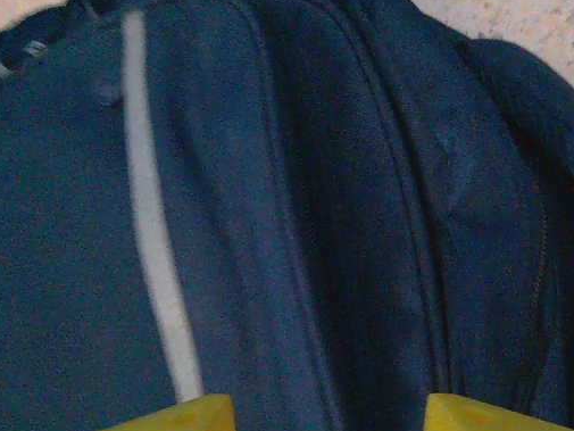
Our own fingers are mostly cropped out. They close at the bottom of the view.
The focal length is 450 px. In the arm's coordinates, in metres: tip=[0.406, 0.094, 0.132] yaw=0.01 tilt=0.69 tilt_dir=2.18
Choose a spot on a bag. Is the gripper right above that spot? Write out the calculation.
Bag: pixel (306, 259)
Where the gripper would land: (394, 377)
Gap right in the picture: about -0.021 m
Gap up in the picture: about 0.036 m
Picture right, in the arm's axes = (cos(yaw), sin(yaw)) = (cos(0.01), sin(0.01)) = (1.000, 0.010)
Picture up, in the arm's axes = (-sin(yaw), cos(yaw)) = (-0.010, 1.000)
Move = gap right * picture right + gap up * picture up = -0.021 * (1.000, 0.010) + 0.036 * (-0.010, 1.000) = (-0.021, 0.036) m
New position = tip + move = (0.406, 0.094) + (-0.021, 0.036) = (0.385, 0.130) m
Distance to move = sqrt((-0.021)^2 + 0.036^2) = 0.042 m
Lined up (within 0.02 m)? 0.042 >= 0.02, so no
